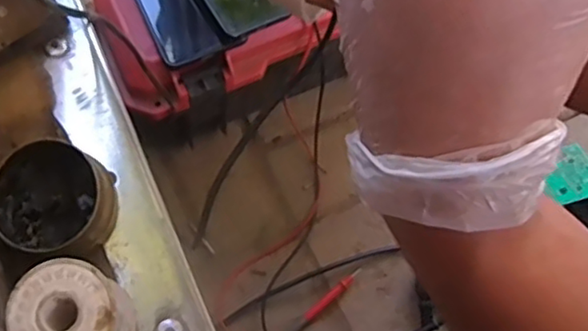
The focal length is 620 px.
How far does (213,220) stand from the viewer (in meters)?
0.673

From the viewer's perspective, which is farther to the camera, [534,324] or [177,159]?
[177,159]

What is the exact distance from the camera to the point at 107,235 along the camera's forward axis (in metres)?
0.349

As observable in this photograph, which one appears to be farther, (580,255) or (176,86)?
(176,86)

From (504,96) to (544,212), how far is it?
61 mm

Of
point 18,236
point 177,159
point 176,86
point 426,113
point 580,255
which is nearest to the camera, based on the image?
point 426,113

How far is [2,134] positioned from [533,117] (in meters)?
0.310

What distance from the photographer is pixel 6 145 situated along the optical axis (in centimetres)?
36.4

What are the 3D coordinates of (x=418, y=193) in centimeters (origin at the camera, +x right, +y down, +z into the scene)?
(3.5, 0.8, 18.1)

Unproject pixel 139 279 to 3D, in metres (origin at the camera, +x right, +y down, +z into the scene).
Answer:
(-0.090, 0.066, 0.345)

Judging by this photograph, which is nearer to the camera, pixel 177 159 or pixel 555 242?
pixel 555 242

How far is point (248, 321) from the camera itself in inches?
25.32

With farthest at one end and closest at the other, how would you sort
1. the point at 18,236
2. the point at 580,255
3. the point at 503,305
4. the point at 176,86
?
the point at 176,86 → the point at 18,236 → the point at 580,255 → the point at 503,305

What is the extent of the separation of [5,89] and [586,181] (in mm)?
578

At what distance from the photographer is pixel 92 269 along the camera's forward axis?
29.4 cm

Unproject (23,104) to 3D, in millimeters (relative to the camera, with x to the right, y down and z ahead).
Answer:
(-171, -39, 373)

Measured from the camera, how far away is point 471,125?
0.565ft

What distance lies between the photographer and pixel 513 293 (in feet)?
0.651

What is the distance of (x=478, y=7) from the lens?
0.162 metres

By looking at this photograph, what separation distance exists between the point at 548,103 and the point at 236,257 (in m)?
0.530

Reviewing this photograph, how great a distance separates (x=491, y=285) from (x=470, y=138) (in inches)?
1.97

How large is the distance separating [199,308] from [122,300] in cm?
4.7

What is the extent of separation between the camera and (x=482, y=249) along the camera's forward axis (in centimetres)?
18.7
